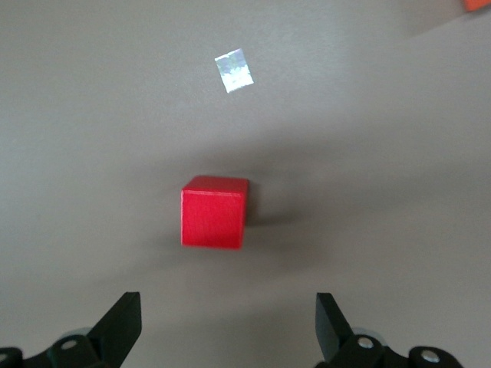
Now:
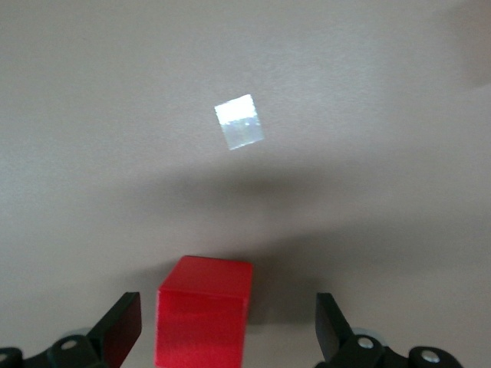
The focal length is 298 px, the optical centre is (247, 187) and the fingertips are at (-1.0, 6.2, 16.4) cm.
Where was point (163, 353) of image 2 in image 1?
[187, 234]
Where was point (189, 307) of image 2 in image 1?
[204, 201]
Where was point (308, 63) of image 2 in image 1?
[284, 21]
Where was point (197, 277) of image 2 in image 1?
[208, 185]
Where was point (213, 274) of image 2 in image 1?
[219, 184]
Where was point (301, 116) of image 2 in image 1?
[281, 64]
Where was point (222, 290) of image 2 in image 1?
[227, 191]
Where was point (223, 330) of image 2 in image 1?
[228, 218]
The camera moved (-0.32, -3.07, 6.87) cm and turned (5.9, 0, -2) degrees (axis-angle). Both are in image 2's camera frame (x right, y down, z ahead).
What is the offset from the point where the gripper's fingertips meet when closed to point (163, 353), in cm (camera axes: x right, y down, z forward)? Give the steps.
Match in image 1: (187, 234)
Lens distortion: small
Corrected for the turn = (187, 234) rotated by (-5.9, 0, 2) degrees = (184, 264)
Disparity in y = 264 - 353 = -89 px
Pixels from centre = 264 - 187 = 77 px
Depth = (focal length · move down - pixels from centre · move ahead) / disparity = (298 · (-3.07) - 77 · 6.87) / (-89) = (-914.86 - 528.99) / (-89) = -1443.85 / (-89) = 16.2 cm
Right of the camera ≈ -4.6 cm
Down from the camera ≈ 9.2 cm
Offset = (right, down, depth) - fingertips = (-4.6, 9.2, 16.2) - (-1.0, 6.2, 16.4) = (-3.6, 3.0, -0.2) cm
Is that point where the fingertips would close? no
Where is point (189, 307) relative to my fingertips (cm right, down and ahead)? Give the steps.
Match in image 1: (204, 201)
Lens distortion: small
Corrected for the turn = (204, 201) rotated by (-5.9, 0, 2) degrees = (203, 230)
Disparity in y = 230 - 307 = -77 px
Pixels from centre = 230 - 187 = 43 px
Depth = (focal length · move down - pixels from centre · move ahead) / disparity = (298 · (-3.07) - 43 · 6.87) / (-77) = (-914.86 - 295.41) / (-77) = -1210.27 / (-77) = 15.7 cm
Right of the camera = (x - centre x) · depth / focal length = (189 - 247) · 15.7 / 298 = -3.1 cm
Down from the camera = (y - centre y) · depth / focal length = (307 - 187) · 15.7 / 298 = 6.3 cm
Offset = (right, down, depth) - fingertips = (-3.1, 6.3, 15.7) - (-1.0, 6.2, 16.4) = (-2.1, 0.1, -0.7) cm
Is that point where the fingertips would close? maybe
